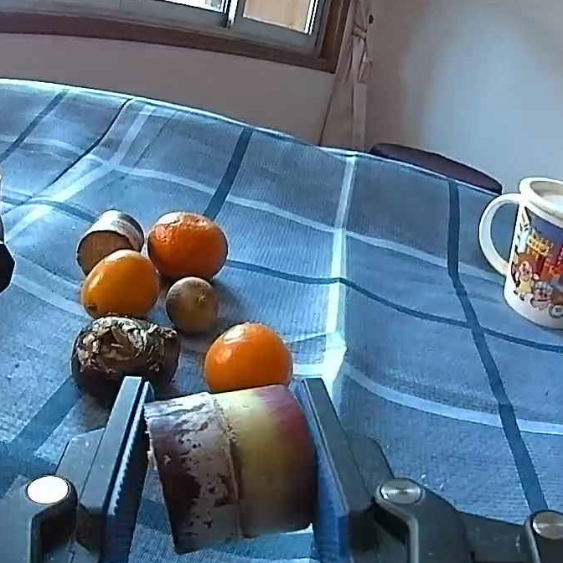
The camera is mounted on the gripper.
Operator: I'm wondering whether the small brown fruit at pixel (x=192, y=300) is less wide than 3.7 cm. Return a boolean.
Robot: True
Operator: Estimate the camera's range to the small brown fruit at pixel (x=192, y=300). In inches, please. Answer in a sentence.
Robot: The camera is separated from the small brown fruit at pixel (x=192, y=300) by 10 in.
